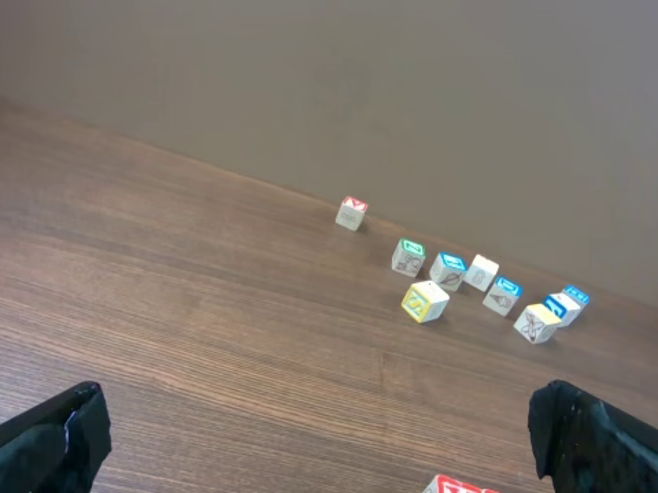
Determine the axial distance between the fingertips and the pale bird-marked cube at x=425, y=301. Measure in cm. 29.8
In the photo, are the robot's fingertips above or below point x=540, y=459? above
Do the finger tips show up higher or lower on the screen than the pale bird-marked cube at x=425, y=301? lower
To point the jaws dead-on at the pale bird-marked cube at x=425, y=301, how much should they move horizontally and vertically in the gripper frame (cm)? right: 9.5; down: 16.7
